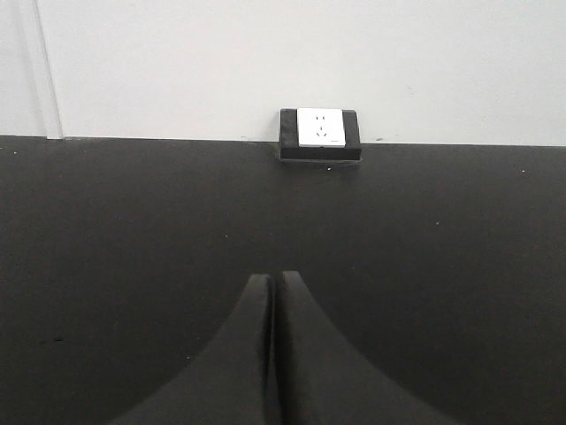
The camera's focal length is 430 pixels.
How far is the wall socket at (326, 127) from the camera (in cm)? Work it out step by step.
Actual size ≈ 8.6 cm
Edge pixels: (297, 127), (343, 127)
Size in the image = 343 - 297 = 46 px
Depth = focal length × actual size / size in the image = 430 × 8.6 / 46 = 80.4 cm
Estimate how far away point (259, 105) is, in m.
0.842
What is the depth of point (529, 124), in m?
0.876
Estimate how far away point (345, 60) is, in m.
0.807
